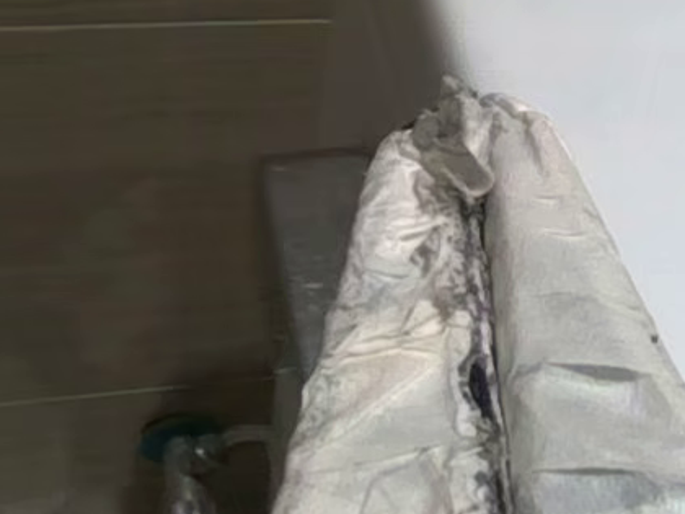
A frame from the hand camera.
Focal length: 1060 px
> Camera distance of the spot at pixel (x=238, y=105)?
That's 46.3 centimetres.
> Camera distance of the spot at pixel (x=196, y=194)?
That's 51.0 centimetres.
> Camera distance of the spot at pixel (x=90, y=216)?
That's 51.4 centimetres.
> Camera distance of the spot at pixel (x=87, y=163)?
That's 48.2 centimetres.
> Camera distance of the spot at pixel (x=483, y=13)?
That's 19.0 centimetres.
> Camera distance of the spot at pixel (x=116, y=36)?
That's 42.2 centimetres.
